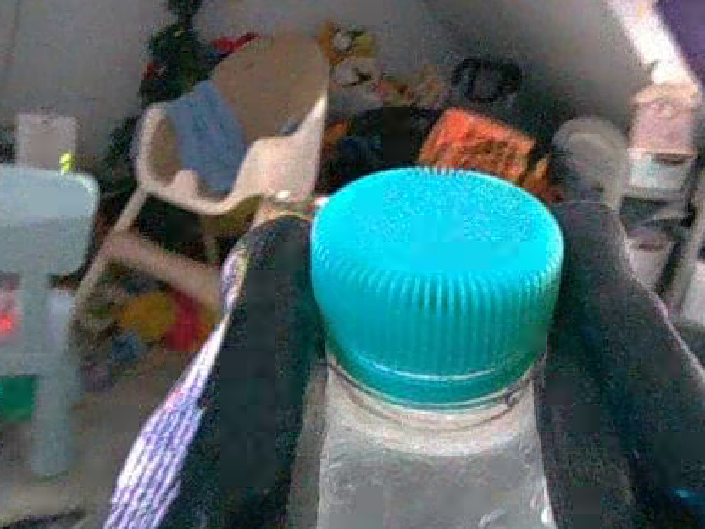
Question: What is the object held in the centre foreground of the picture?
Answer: It is a clear plastic bottle with a screw-on lid.

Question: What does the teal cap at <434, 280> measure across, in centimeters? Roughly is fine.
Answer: 3 centimetres.

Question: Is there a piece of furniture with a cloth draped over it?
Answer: Yes, a cloth is draped over a chair.

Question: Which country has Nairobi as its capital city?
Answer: Kenya

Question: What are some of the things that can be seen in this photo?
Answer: Bottle, chairs, blue cloth, clutter, gripper fingers

